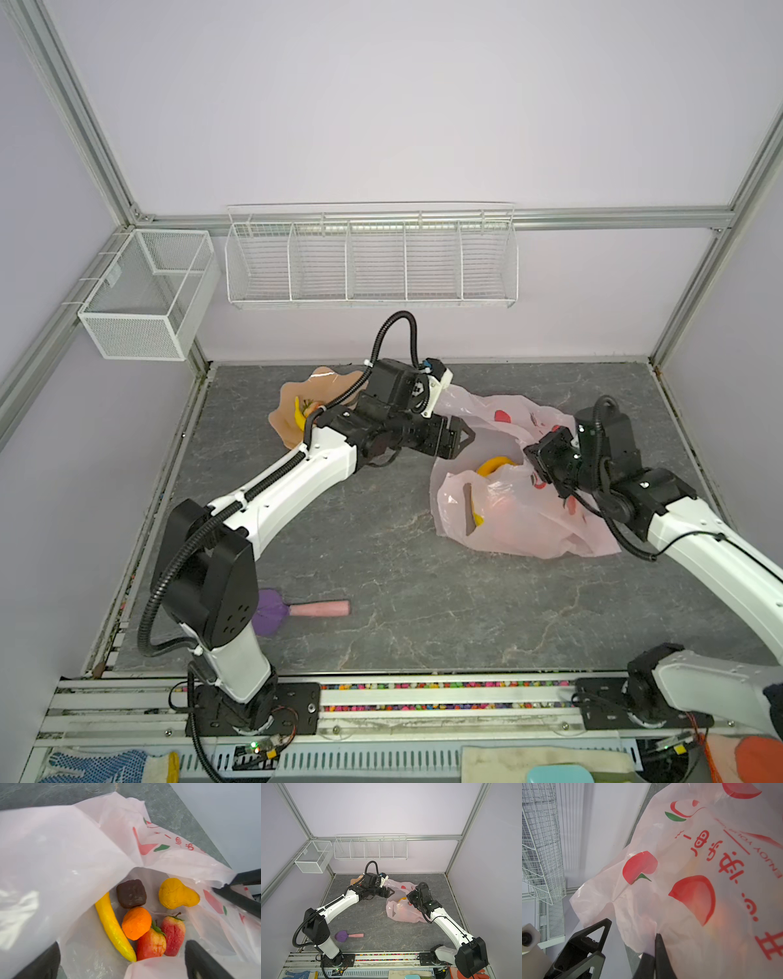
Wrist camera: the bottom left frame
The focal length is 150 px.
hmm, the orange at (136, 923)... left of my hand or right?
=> right
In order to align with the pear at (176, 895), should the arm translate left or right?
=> right
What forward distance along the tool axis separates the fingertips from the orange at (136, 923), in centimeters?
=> 13.9 centimeters
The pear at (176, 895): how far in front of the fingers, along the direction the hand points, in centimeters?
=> 19.8 centimeters
